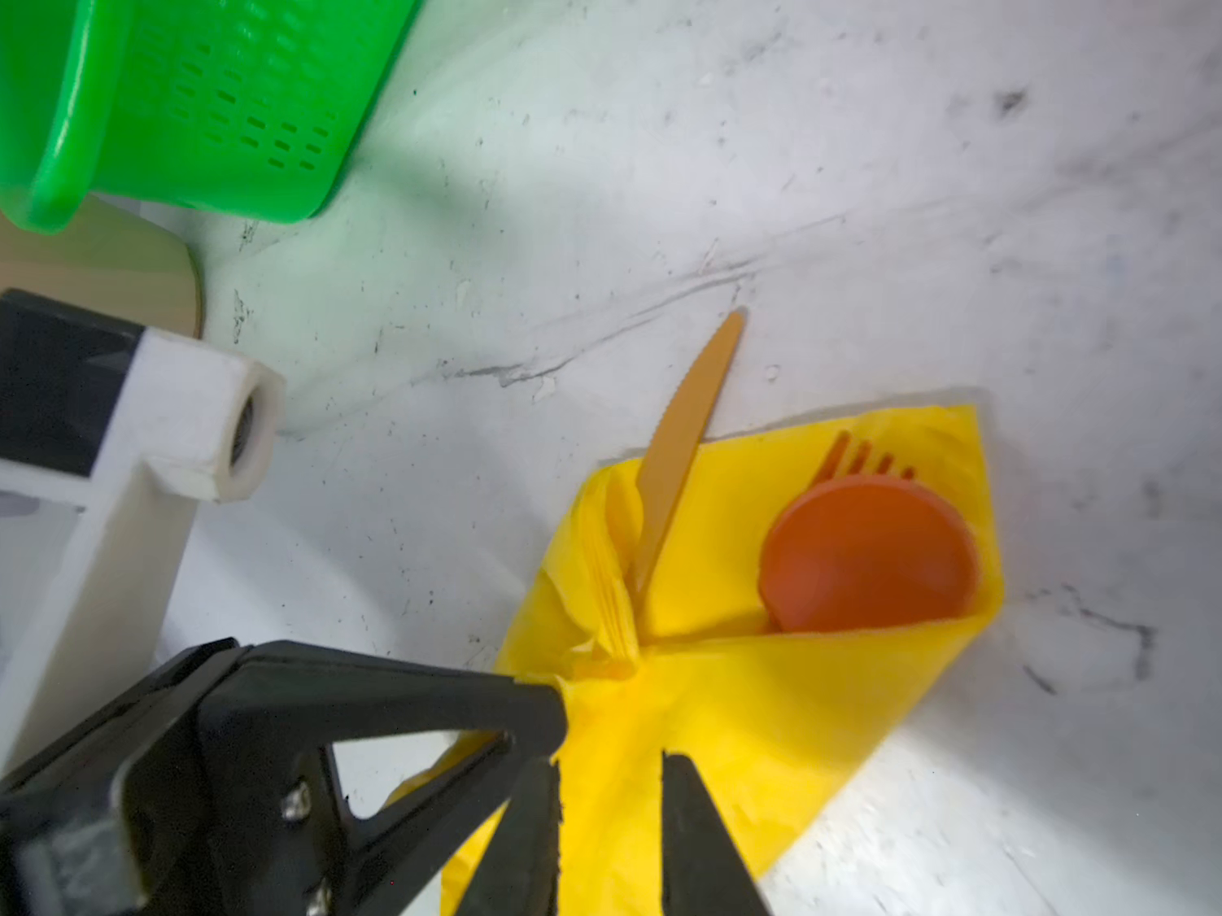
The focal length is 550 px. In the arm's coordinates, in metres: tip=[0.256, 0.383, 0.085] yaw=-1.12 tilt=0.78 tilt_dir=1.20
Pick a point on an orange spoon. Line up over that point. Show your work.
Orange spoon: pixel (866, 554)
Going straight down, the gripper lands at: (710, 703)
Gap right in the picture ≈ 0.038 m
Gap up in the picture ≈ 0.036 m
Picture right, in the arm's axes = (cos(yaw), sin(yaw)) = (cos(-1.12), sin(-1.12)) = (0.436, -0.900)
Picture up, in the arm's axes = (-sin(yaw), cos(yaw)) = (0.900, 0.436)
Move = gap right × picture right + gap up × picture up = 0.038 × (0.436, -0.900) + 0.036 × (0.900, 0.436) = (0.049, -0.019) m
New position = tip + move = (0.256, 0.383) + (0.049, -0.019) = (0.305, 0.364) m
Length of the move = √(0.049² + (-0.019)²) = 0.053 m
Lined up to begin with (within 0.02 m)? 0.053 ≥ 0.02, so no
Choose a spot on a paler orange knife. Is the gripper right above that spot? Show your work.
Paler orange knife: pixel (683, 432)
Going straight down, the gripper lands at: (710, 703)
Gap right in the picture ≈ -0.010 m
Gap up in the picture ≈ 0.066 m
Picture right, in the arm's axes = (cos(yaw), sin(yaw)) = (cos(-1.12), sin(-1.12)) = (0.436, -0.900)
Picture up, in the arm's axes = (-sin(yaw), cos(yaw)) = (0.900, 0.436)
Move = gap right × picture right + gap up × picture up = -0.010 × (0.436, -0.900) + 0.066 × (0.900, 0.436) = (0.055, 0.038) m
New position = tip + move = (0.256, 0.383) + (0.055, 0.038) = (0.311, 0.421) m
Length of the move = √(0.055² + 0.038²) = 0.067 m
Lined up (within 0.02 m)? 0.067 ≥ 0.02, so no
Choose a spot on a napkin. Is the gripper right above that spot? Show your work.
Napkin: pixel (744, 692)
Going straight down, the gripper lands at: (710, 703)
Gap right in the picture ≈ 0.010 m
Gap up in the picture ≈ 0.004 m
Picture right, in the arm's axes = (cos(yaw), sin(yaw)) = (cos(-1.12), sin(-1.12)) = (0.436, -0.900)
Picture up, in the arm's axes = (-sin(yaw), cos(yaw)) = (0.900, 0.436)
Move = gap right × picture right + gap up × picture up = 0.010 × (0.436, -0.900) + 0.004 × (0.900, 0.436) = (0.008, -0.007) m
New position = tip + move = (0.256, 0.383) + (0.008, -0.007) = (0.264, 0.376) m
Length of the move = √(0.008² + (-0.007)²) = 0.011 m
Lined up (within 0.02 m)? 0.011 < 0.02, so yes
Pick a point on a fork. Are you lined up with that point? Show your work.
Fork: pixel (864, 455)
Going straight down, the gripper lands at: (710, 703)
Gap right in the picture ≈ 0.036 m
Gap up in the picture ≈ 0.057 m
Picture right, in the arm's axes = (cos(yaw), sin(yaw)) = (cos(-1.12), sin(-1.12)) = (0.436, -0.900)
Picture up, in the arm's axes = (-sin(yaw), cos(yaw)) = (0.900, 0.436)
Move = gap right × picture right + gap up × picture up = 0.036 × (0.436, -0.900) + 0.057 × (0.900, 0.436) = (0.067, -0.008) m
New position = tip + move = (0.256, 0.383) + (0.067, -0.008) = (0.323, 0.375) m
Length of the move = √(0.067² + (-0.008)²) = 0.067 m
Lined up (within 0.02 m)? 0.067 ≥ 0.02, so no
